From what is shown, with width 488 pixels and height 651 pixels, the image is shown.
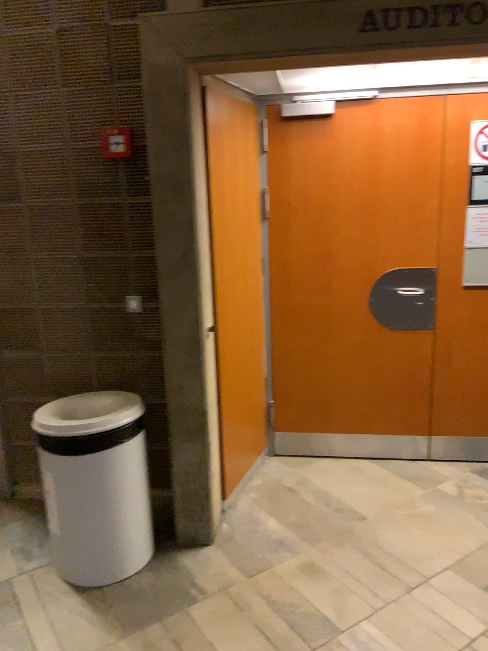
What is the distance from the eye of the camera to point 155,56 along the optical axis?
211 cm

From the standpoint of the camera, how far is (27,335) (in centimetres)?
280

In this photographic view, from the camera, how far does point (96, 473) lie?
2184 millimetres

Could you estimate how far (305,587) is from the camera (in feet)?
7.32

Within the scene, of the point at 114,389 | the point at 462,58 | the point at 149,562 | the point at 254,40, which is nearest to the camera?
the point at 254,40

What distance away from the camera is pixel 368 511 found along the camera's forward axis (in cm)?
276

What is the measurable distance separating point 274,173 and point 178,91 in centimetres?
99

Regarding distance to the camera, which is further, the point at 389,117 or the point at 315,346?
the point at 315,346

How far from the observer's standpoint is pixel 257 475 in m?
3.16

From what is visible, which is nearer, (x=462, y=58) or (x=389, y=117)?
(x=462, y=58)

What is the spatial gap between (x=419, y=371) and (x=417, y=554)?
1079 millimetres

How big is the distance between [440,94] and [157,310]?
182 centimetres

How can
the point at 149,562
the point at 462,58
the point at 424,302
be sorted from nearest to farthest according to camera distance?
1. the point at 462,58
2. the point at 149,562
3. the point at 424,302

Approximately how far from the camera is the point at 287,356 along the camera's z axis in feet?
10.6

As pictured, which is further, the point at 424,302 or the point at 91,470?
the point at 424,302

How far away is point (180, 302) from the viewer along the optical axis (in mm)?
2285

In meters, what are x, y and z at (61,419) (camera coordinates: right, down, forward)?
(-0.74, 0.41, 2.22)

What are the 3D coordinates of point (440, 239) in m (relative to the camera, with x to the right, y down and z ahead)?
(1.08, -0.43, 2.97)

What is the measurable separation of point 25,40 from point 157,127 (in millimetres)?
765

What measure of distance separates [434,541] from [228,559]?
95cm

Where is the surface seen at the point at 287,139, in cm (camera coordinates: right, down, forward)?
(24, -97, 296)

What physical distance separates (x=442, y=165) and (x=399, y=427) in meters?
1.52

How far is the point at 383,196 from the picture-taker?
2.95 m
